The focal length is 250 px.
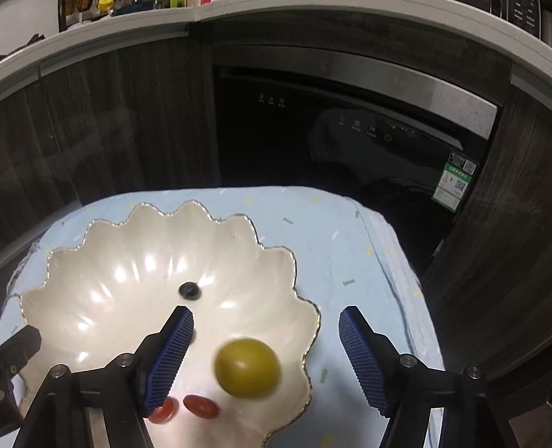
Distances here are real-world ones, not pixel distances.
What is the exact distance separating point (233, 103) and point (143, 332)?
51.3 cm

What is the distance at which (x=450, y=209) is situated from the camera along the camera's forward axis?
312mm

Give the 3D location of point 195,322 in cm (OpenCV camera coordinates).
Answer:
(-7.8, 9.5, 22.2)

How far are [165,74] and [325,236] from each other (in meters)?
0.515

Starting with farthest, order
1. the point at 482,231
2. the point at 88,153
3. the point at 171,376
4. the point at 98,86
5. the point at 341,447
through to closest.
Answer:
1. the point at 88,153
2. the point at 98,86
3. the point at 482,231
4. the point at 341,447
5. the point at 171,376

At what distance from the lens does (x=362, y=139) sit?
1.227ft

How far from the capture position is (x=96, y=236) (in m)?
0.234

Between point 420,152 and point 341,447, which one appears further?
point 420,152

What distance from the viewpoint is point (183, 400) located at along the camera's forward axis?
155 mm

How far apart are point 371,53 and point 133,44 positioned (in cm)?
46.9

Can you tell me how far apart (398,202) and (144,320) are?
1.298ft

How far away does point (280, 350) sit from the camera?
17.9cm

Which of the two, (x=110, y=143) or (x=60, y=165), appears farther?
(x=110, y=143)

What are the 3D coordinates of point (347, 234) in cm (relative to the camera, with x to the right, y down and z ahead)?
(9.2, 1.3, 31.7)

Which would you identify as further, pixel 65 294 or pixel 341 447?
pixel 65 294

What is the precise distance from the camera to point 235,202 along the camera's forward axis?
0.371m

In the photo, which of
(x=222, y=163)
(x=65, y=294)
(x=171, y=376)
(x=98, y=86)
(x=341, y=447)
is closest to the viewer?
(x=171, y=376)

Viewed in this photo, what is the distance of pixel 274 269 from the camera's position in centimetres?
21.7

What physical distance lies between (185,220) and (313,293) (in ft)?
0.521

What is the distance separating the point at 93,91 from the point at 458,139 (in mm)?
649

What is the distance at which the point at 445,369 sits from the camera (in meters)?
0.427

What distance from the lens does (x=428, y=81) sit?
0.810 feet

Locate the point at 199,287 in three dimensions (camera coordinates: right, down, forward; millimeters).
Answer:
(-80, 66, 249)
